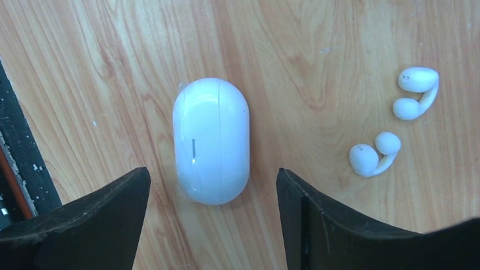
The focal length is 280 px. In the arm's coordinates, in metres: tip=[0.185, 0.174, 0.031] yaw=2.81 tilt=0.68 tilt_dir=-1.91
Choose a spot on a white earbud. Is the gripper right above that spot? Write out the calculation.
White earbud: pixel (418, 78)
Going straight down, the gripper lands at: (209, 177)
Error right in the picture ≈ 0.106 m
Error up in the picture ≈ 0.050 m
Picture right, in the arm's axes = (cos(yaw), sin(yaw)) = (cos(2.81), sin(2.81)) = (-0.946, 0.326)
Picture up, in the arm's axes = (-sin(yaw), cos(yaw)) = (-0.326, -0.946)
Move = error right × picture right + error up × picture up = 0.106 × (-0.946, 0.326) + 0.050 × (-0.326, -0.946) = (-0.117, -0.013) m
Goal = tip + move = (0.185, 0.174) + (-0.117, -0.013) = (0.068, 0.161) m
Length of the move = √((-0.117)² + (-0.013)²) = 0.118 m
Lined up (within 0.02 m)? 0.118 ≥ 0.02, so no
